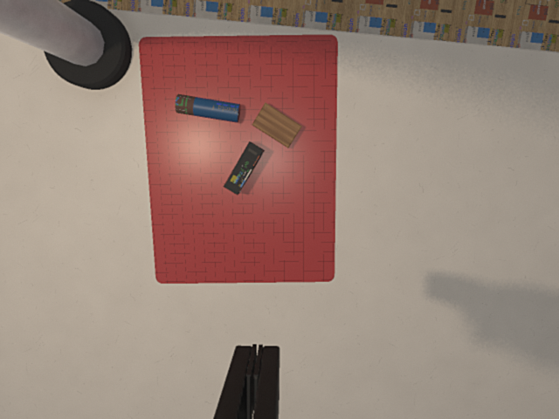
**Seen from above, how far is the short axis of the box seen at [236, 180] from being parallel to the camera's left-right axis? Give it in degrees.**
31°

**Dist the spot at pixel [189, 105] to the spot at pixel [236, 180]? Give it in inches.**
3.8 inches

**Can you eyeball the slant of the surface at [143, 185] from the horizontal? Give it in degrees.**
1°

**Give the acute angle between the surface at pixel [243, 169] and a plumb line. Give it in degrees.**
90°

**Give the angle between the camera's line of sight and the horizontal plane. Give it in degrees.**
81°

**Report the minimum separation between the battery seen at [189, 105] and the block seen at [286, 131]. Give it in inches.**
0.6 inches

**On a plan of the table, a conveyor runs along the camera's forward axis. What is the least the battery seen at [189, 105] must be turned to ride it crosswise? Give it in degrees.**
9°

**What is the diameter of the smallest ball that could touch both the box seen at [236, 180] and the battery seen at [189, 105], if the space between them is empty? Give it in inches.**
1.0 inches

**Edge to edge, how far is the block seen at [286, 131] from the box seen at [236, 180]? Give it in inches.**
0.7 inches

